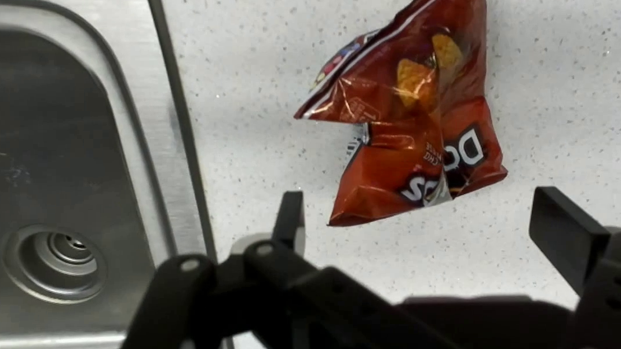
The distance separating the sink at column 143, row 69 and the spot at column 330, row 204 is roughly 15.5 cm.
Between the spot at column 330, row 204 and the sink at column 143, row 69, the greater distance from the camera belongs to the spot at column 330, row 204.
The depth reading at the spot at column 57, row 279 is 54.9 cm.
